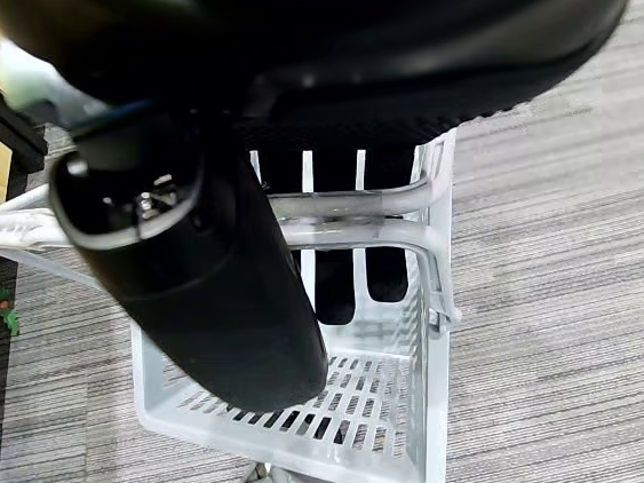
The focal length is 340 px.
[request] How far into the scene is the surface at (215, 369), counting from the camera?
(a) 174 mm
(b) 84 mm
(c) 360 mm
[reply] (b)
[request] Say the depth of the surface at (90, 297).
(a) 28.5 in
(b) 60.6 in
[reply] (a)
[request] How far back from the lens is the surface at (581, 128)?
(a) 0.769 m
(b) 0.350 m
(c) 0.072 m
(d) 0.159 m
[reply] (a)
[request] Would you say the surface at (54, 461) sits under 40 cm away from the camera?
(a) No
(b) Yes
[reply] (a)
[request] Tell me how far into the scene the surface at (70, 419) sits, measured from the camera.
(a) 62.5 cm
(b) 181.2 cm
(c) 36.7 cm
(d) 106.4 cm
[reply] (a)
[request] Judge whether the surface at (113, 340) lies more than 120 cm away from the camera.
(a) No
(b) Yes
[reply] (a)
